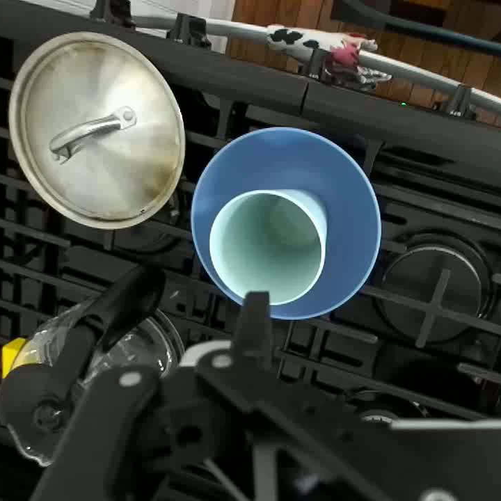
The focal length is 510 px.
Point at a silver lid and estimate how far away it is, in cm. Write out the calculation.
Location: (97, 131)
Opposite edges: (59, 36), (134, 224)
Apparent size = √((134 − 59)² + (224 − 36)²) = 202 px
Actual size ≈ 19.5 cm
Distance from the camera = focal length × actual size ÷ apparent size = 510 × 19.5 ÷ 202 = 49.2 cm
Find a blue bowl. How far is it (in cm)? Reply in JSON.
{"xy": [279, 157], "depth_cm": 46.3}
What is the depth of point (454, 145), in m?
0.470
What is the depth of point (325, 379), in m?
0.586
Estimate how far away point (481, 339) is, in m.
0.536
